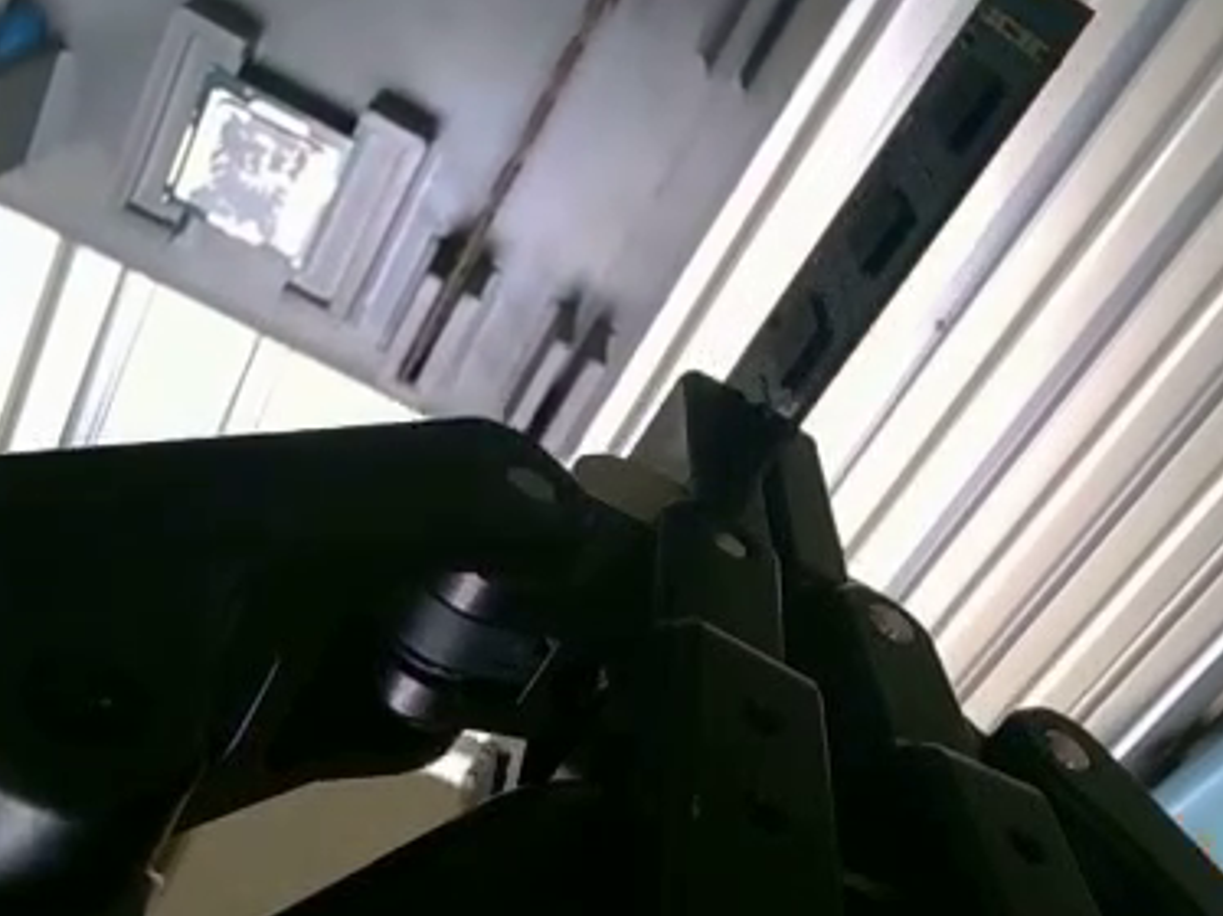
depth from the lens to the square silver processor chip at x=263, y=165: 31 cm
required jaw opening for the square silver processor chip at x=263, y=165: 4 cm
